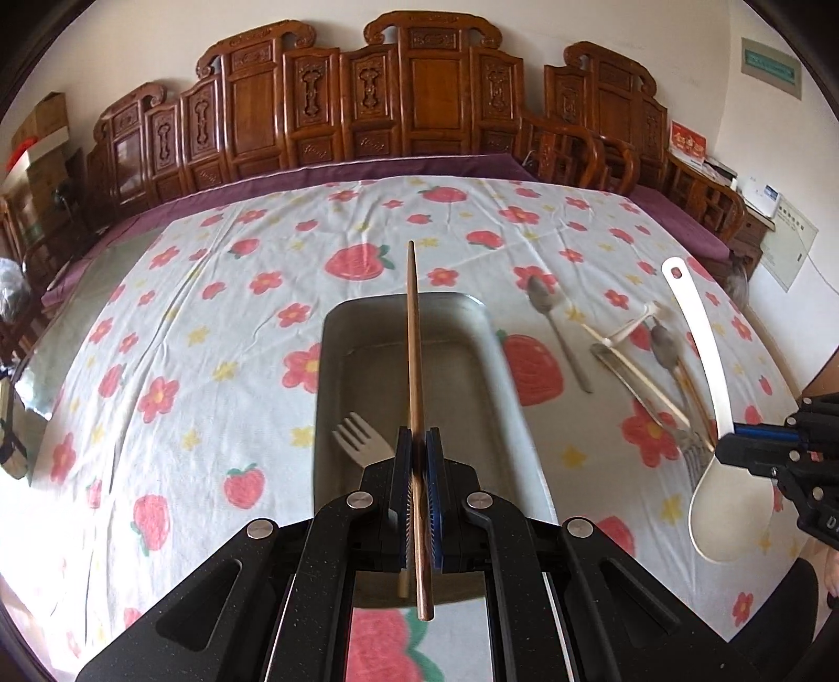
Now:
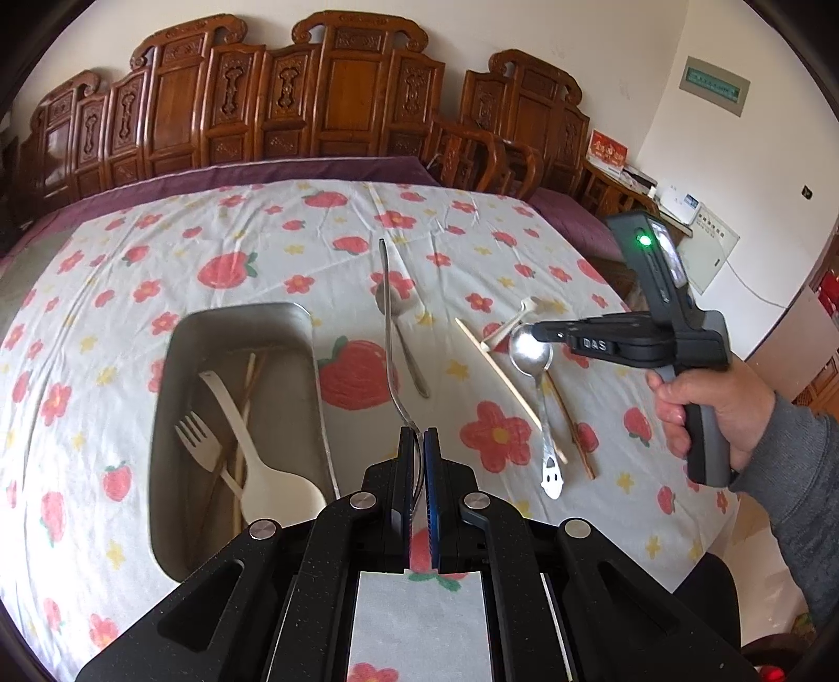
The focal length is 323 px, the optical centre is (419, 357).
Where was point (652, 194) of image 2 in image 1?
[734, 187]
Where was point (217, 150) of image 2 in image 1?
[305, 151]
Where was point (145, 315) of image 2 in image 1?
[268, 306]
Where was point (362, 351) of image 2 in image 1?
[523, 346]
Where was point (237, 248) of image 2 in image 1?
[364, 241]
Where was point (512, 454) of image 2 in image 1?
[665, 449]
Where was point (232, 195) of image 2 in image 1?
[341, 190]
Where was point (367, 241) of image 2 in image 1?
[499, 235]
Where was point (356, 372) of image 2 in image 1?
[521, 367]
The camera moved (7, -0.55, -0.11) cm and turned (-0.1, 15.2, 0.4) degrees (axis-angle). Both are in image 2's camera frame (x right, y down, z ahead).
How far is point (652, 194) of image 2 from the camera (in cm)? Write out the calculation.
In image 1: (734, 187)
Lens distortion: too large to triangulate
Depth by eye: about 126.5 cm
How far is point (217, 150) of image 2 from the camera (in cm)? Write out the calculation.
In image 1: (305, 151)
Lens distortion: too large to triangulate
Depth by eye: about 83.9 cm
